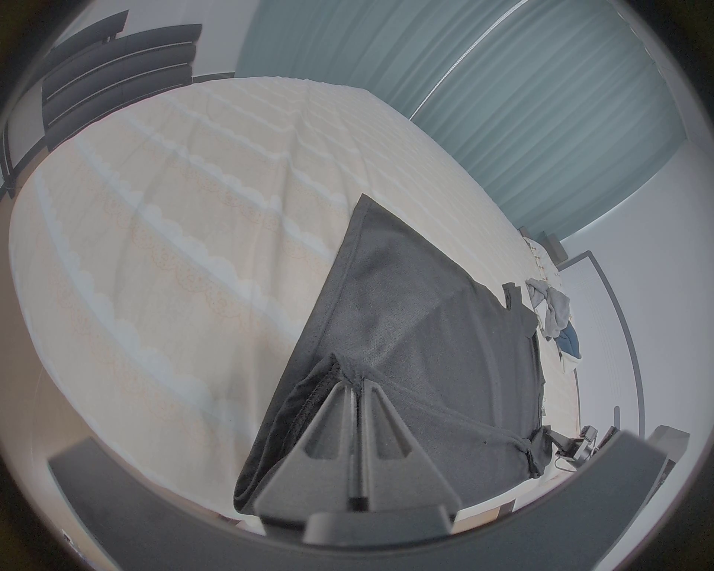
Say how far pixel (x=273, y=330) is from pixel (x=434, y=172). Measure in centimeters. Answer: Around 61.6 centimeters
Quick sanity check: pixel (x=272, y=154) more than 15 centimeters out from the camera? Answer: Yes
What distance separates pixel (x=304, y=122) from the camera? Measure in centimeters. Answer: Around 27.8 centimeters
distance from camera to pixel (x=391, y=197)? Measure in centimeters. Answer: Around 29.3 centimeters
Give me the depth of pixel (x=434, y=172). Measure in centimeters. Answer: Around 51.2 centimeters
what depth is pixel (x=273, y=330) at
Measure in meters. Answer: Around 0.128 meters
